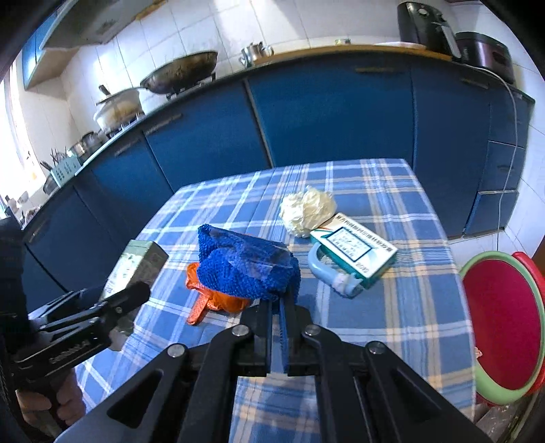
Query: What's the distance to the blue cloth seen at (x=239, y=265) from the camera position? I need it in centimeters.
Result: 10.8
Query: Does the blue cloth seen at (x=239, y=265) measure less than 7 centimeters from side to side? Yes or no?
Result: yes
